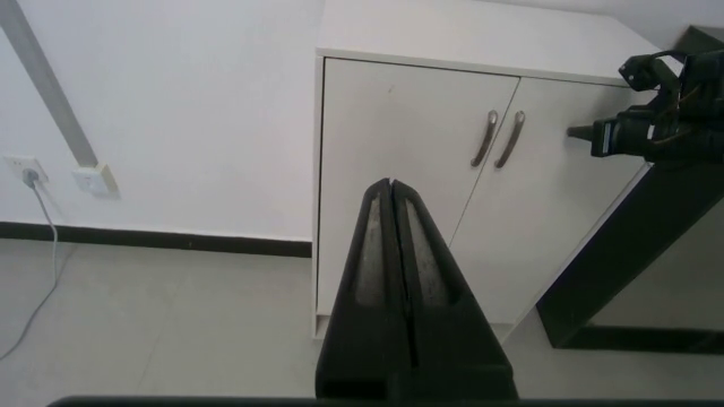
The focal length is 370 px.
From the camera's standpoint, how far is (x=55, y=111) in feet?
2.688

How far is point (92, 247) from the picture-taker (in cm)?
115.1

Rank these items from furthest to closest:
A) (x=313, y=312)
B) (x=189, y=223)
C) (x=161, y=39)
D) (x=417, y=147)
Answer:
(x=189, y=223), (x=313, y=312), (x=161, y=39), (x=417, y=147)

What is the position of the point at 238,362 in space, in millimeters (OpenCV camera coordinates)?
(-323, 413, 974)

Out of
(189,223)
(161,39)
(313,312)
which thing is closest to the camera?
(161,39)

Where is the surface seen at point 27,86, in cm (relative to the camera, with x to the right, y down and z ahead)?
(-72.4, -26.3, 80.0)

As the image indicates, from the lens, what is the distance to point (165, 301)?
3.493ft

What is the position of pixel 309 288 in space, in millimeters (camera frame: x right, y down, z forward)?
(-156, 253, 1141)

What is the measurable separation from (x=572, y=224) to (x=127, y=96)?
96.8cm

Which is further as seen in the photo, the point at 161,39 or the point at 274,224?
the point at 274,224

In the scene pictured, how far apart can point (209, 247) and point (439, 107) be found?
924mm

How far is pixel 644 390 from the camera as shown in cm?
103.2

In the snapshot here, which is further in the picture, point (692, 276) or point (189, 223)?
point (189, 223)

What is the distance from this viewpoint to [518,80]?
485mm

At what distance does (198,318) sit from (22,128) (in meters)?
0.636

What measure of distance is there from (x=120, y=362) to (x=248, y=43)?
85.5 centimetres

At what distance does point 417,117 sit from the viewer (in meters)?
0.516

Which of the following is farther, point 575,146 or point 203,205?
point 203,205

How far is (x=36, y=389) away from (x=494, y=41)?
48.94 inches

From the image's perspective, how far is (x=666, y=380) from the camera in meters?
1.072

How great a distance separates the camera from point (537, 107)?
51.4cm

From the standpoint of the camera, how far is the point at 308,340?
1032mm

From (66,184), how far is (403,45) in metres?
1.014
